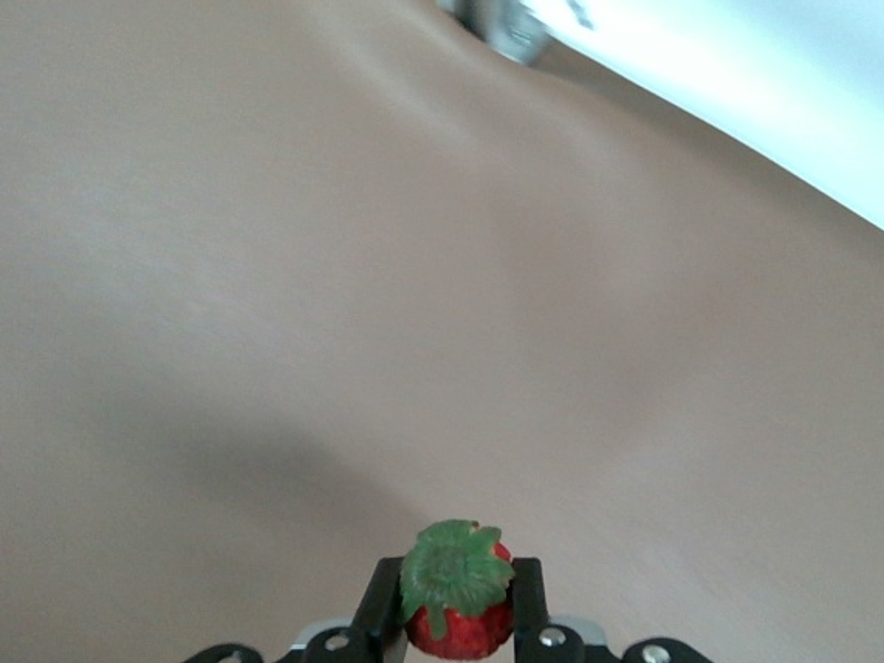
Please work out how wide the strawberry at 455,577 is. (Unit: meters) Digits only.

0.025

Estimate the distance from the camera to the strawberry at 455,577. (Unit: meters) Digits only.

0.138

